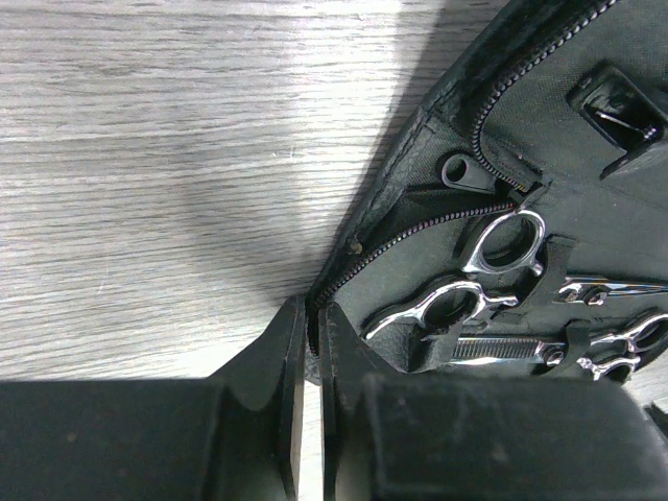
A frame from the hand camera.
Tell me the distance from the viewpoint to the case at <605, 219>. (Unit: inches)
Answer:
6.6 inches
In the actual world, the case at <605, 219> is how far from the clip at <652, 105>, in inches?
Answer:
2.7 inches
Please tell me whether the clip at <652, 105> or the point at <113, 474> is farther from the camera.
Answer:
the clip at <652, 105>
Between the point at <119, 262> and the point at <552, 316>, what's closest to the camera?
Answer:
the point at <119, 262>
